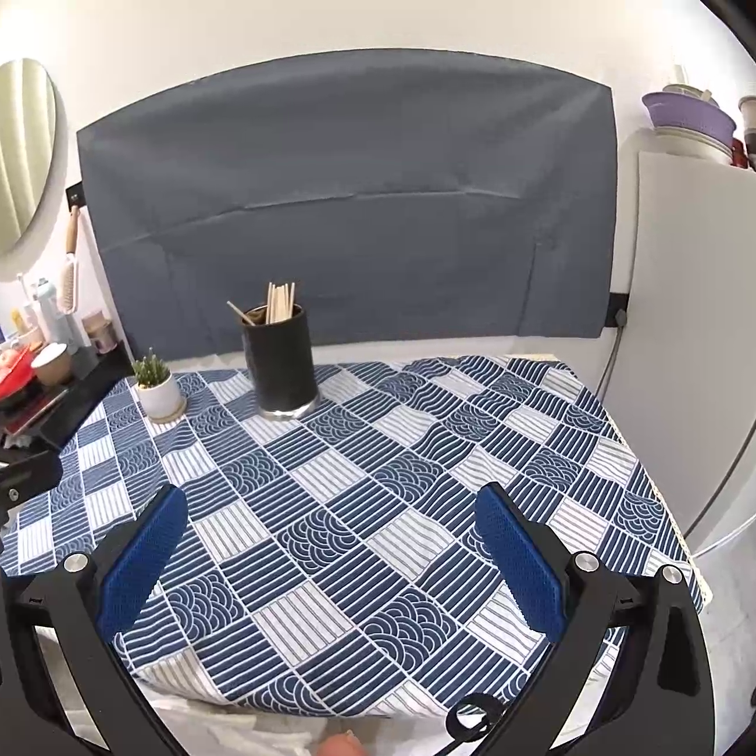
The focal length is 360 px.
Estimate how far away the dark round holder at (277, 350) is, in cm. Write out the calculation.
Real size ≈ 10.2 cm
Opposite edges: (248, 366), (311, 357)
Apparent size = √((311 - 248)² + (366 - 357)²) = 64 px
Distance = focal length × real size / apparent size = 360 × 10.2 / 64 = 57.4 cm
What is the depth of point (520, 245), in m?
0.609
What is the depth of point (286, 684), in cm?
24.0
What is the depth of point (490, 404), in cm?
53.7
